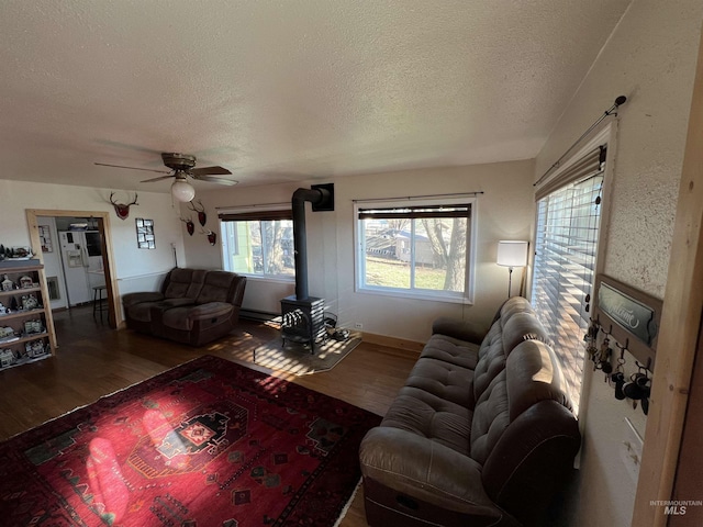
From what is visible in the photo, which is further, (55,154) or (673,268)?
(55,154)

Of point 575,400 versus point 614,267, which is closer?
point 614,267

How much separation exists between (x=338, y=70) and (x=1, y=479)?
3.25 meters

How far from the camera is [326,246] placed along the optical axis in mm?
4113

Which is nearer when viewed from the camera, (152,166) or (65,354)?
(152,166)

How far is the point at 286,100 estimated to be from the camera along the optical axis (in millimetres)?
1472

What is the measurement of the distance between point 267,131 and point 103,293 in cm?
697

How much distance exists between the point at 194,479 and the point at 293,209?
2800mm

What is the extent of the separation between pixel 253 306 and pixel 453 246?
11.8ft

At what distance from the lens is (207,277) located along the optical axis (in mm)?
4797

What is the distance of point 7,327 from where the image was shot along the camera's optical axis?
3.36 m

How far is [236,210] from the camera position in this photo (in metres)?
4.79

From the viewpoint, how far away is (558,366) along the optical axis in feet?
4.83

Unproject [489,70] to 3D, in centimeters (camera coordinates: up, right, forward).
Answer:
(86, 62, 123)

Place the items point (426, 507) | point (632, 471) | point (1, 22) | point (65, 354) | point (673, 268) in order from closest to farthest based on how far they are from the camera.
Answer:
point (673, 268), point (632, 471), point (1, 22), point (426, 507), point (65, 354)

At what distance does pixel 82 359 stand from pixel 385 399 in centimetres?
380

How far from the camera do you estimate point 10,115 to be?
1590mm

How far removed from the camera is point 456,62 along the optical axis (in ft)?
3.81

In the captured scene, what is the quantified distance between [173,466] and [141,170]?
2888 mm

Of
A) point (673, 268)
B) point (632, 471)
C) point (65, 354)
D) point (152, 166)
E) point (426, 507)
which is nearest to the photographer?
point (673, 268)

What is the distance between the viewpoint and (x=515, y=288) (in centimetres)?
304

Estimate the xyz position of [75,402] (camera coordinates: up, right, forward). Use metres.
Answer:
(-1.32, -2.62, 2.62)

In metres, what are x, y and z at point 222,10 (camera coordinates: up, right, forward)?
(0.79, -0.40, 0.87)
